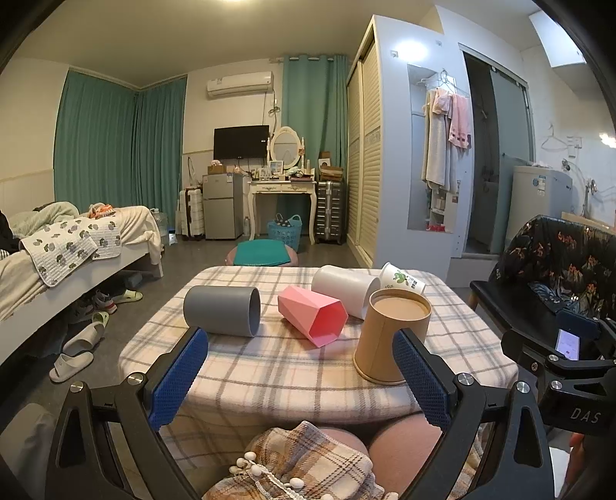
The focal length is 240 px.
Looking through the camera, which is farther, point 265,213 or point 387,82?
point 265,213

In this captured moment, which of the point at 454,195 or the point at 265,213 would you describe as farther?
the point at 265,213

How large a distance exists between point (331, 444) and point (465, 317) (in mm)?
333

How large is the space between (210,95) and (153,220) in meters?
2.15

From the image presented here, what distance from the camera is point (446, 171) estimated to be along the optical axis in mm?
1230

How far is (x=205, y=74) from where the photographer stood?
7.739 feet

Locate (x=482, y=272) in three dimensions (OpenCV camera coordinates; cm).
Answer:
(151.6, 6.7, 153.2)

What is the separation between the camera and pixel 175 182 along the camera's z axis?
9.706ft

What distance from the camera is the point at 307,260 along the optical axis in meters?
2.15

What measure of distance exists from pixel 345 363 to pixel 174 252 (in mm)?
2570

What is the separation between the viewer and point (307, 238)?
286.0cm

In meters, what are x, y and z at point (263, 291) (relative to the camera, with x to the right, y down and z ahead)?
(-0.070, 0.055, 0.463)

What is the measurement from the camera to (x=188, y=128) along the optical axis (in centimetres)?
267.3

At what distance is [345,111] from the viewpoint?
2475mm

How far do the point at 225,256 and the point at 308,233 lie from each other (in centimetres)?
108.0

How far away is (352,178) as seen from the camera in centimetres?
245.0

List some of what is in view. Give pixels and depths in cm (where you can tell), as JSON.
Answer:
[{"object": "grey cup", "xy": [221, 310], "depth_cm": 29.6}, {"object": "pink faceted cup", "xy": [312, 314], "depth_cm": 29.2}, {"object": "checked table", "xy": [270, 369], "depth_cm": 26.4}, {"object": "white printed paper cup", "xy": [402, 279], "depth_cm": 38.0}, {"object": "brown paper cup", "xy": [389, 339]}, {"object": "bed", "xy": [58, 262]}]

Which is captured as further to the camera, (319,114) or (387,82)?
(319,114)
